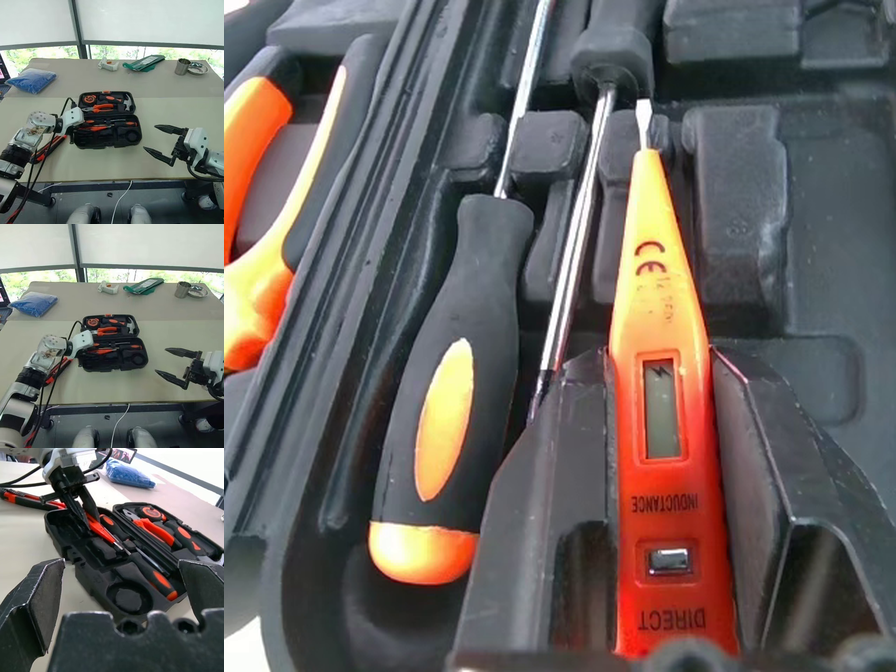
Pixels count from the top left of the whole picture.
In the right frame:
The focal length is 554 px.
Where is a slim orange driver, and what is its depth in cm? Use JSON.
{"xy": [649, 238], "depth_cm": 9.9}
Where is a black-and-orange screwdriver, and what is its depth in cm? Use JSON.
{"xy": [454, 406], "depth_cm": 10.5}
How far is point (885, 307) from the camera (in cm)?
11.7
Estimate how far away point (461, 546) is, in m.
0.097
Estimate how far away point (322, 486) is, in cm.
10.3
